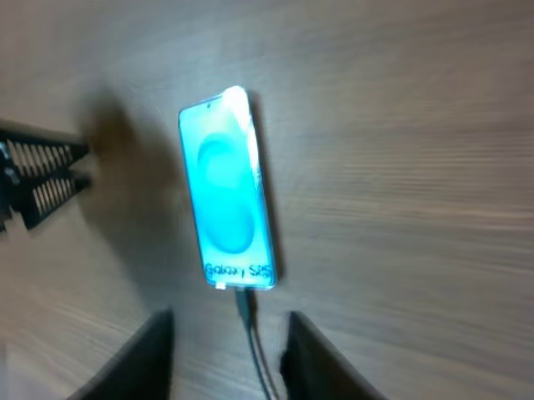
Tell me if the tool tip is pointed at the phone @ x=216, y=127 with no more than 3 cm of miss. Yep.
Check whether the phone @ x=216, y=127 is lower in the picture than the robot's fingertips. Nope.
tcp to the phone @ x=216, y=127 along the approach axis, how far ~8.4 in.
